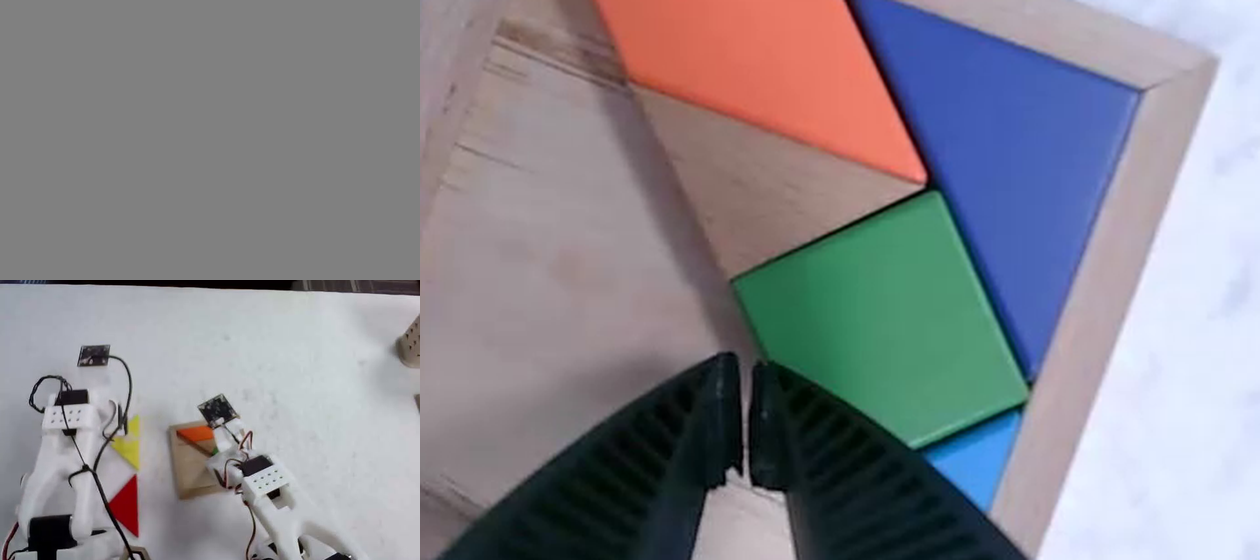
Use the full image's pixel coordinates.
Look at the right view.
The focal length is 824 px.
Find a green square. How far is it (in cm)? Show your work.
Location: (878, 319)
Edge pixels: (834, 232), (927, 443)
Apparent size = √((927 − 834)² + (443 − 232)²) = 231 px
Actual size ≈ 3.6 cm
Depth = focal length × actual size / apparent size = 824 × 3.6 / 231 = 12.8 cm
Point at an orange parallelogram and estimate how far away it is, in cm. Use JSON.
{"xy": [724, 19], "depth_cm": 12.7}
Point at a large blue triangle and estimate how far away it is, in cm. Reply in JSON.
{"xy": [1015, 137], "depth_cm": 12.7}
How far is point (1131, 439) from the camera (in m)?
0.137
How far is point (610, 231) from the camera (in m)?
0.135
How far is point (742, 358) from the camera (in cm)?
13.5
